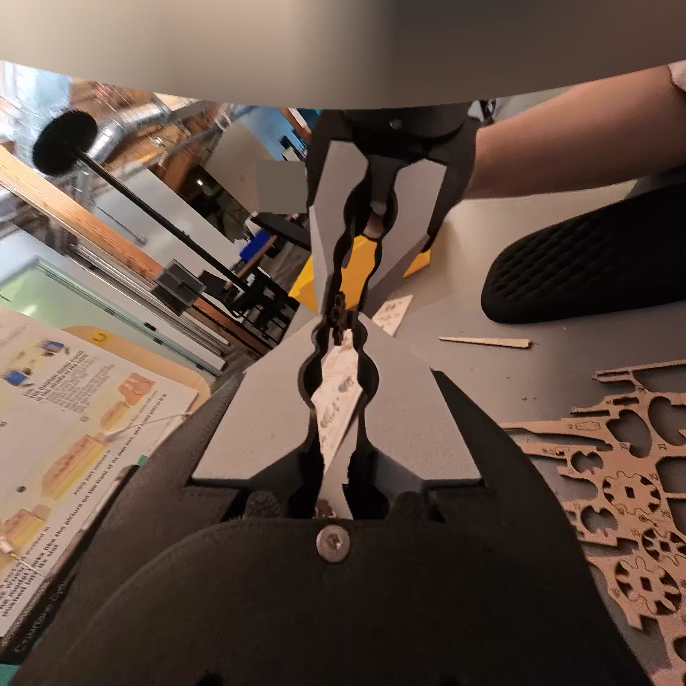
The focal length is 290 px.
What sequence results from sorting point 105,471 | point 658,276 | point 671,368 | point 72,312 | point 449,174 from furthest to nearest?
point 72,312, point 105,471, point 658,276, point 671,368, point 449,174

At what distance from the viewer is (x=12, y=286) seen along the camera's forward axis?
3115 millimetres

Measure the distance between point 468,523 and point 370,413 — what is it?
0.033 metres

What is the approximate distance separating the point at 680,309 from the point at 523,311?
99 mm

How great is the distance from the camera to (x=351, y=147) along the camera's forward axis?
0.530 ft

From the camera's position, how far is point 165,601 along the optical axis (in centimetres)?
4.4

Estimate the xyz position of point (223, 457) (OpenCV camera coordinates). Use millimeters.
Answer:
(-29, 27, 69)

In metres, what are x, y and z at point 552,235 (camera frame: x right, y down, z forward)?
(0.221, -0.114, 0.304)

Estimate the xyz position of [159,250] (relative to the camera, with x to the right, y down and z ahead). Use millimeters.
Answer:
(-3081, -1548, 4824)

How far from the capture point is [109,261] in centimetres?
410.6

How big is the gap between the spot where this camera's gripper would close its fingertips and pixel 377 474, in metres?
0.094

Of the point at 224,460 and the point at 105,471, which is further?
the point at 105,471

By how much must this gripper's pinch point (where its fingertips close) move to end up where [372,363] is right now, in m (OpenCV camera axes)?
(0.011, 0.021, -0.053)

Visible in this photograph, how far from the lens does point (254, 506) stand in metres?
0.059

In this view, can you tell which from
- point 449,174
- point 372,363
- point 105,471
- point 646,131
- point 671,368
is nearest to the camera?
point 372,363

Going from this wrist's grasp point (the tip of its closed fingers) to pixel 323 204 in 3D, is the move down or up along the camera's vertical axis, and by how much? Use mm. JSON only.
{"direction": "up", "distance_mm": 61}

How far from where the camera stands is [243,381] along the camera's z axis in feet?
0.302

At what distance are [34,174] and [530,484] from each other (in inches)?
143.48

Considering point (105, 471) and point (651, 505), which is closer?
point (651, 505)

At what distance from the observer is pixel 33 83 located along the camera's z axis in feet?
6.689

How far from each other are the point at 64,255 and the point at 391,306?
504.3cm

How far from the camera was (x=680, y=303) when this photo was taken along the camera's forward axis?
205 millimetres

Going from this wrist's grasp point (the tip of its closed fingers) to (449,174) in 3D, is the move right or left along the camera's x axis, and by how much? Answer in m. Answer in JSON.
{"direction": "right", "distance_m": 0.058}

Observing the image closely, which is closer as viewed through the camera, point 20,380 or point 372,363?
point 372,363

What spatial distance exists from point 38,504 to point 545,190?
631 mm

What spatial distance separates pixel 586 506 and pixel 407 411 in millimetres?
174

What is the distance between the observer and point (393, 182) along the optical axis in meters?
0.157
